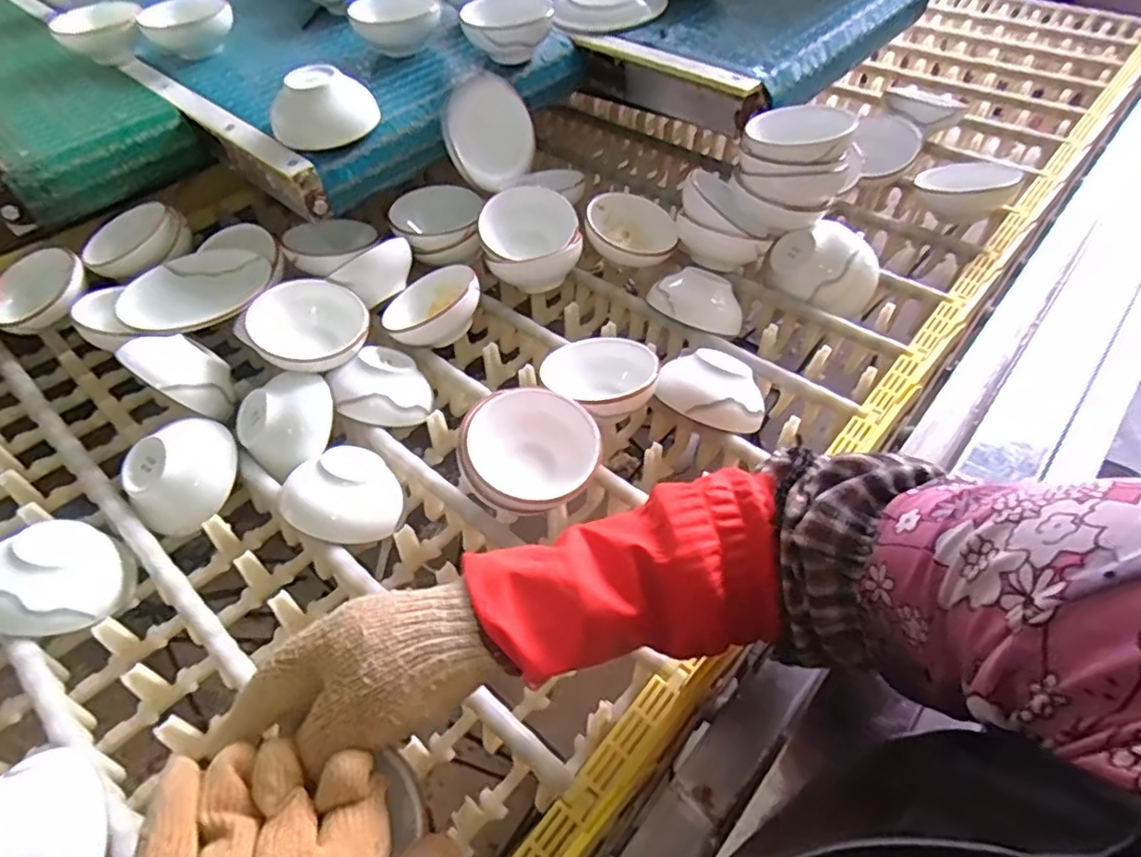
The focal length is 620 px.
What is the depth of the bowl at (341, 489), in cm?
54.2
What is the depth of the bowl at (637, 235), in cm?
73.8
